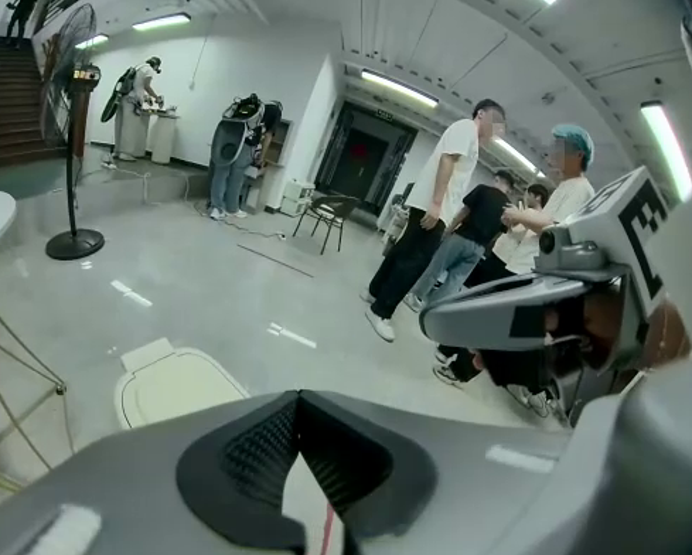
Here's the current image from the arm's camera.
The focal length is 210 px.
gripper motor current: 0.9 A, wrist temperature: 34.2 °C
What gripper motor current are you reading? 0.9 A
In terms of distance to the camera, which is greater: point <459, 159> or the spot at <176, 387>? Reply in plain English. Point <459, 159> is farther.
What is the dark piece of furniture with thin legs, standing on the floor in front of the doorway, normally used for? Sitting on
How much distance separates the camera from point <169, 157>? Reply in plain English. Looks like 2.30 meters.
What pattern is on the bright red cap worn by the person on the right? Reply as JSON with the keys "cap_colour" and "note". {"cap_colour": "blue-green", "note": "The head covering worn by the person on the right is blue-green, not bright red."}
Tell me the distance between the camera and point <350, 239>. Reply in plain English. About 3.43 meters.
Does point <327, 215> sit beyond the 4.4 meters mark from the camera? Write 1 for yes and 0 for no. 0
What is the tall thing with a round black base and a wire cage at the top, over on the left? It is a standing fan.
